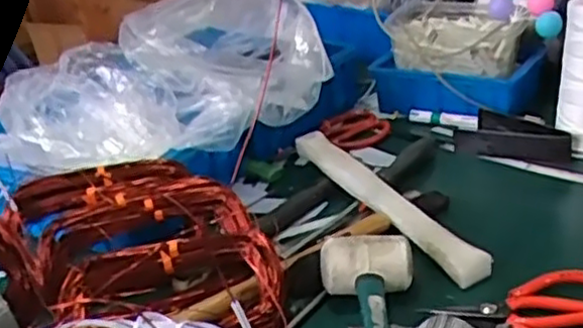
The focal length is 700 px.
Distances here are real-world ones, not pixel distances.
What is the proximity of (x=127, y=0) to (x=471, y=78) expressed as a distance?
1.978 metres

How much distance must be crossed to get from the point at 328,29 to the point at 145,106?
36.4cm

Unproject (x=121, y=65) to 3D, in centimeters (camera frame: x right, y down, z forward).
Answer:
(-17.4, -10.2, 75.7)

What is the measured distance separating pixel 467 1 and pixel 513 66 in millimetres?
131

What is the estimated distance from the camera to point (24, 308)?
1.621 ft

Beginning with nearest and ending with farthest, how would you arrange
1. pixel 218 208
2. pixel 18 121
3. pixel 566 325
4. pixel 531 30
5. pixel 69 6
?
pixel 566 325 → pixel 218 208 → pixel 18 121 → pixel 531 30 → pixel 69 6

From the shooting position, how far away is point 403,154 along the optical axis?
2.501 feet

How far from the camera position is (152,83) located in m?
0.756

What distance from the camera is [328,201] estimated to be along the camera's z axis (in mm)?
728

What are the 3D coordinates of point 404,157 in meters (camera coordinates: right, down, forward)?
(0.125, -0.007, 0.760)

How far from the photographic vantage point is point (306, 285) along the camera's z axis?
58.7cm

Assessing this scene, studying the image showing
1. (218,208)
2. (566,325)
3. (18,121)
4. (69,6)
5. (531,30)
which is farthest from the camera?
(69,6)

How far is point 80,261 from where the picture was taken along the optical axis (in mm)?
619

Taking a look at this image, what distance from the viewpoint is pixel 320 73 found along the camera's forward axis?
760 millimetres

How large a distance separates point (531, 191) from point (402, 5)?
351 millimetres

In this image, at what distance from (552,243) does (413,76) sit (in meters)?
0.299

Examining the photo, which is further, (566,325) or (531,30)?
(531,30)

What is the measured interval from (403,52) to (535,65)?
0.156 m

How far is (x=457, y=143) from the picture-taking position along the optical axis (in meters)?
0.764

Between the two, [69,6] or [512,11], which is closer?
[512,11]

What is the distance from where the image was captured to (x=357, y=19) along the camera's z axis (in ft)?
3.202

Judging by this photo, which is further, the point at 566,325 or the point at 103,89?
the point at 103,89

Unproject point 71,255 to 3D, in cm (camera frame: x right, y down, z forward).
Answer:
(-18.6, 7.9, 61.9)
